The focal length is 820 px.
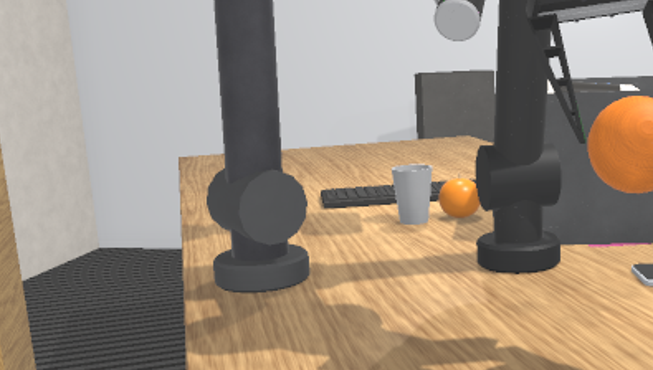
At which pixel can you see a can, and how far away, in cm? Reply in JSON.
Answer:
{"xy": [460, 4], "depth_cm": 113.7}

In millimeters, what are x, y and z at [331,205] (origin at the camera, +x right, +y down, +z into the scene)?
(11, 38, 1527)

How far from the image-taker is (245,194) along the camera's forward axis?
1009 millimetres

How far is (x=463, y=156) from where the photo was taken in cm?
210.9

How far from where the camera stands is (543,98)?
990 millimetres

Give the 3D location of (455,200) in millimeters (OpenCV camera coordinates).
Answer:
(214, 26, 1344)

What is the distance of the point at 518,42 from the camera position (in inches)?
37.74

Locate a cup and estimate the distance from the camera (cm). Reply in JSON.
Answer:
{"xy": [412, 192], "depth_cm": 133.6}

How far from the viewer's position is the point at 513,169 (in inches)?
39.93

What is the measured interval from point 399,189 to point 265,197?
376 millimetres

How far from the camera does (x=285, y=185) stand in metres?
1.034

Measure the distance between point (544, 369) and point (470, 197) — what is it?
64.0 cm

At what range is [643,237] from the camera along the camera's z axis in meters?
1.124

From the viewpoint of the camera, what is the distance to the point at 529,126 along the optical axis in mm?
996

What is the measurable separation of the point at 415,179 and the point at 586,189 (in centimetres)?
30.0

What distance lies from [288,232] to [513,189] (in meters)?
0.289
